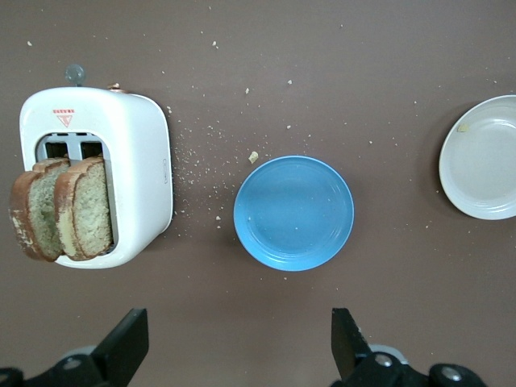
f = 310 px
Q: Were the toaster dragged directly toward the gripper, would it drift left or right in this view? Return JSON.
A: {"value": "right"}
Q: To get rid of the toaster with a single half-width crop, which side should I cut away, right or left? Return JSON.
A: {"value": "left"}
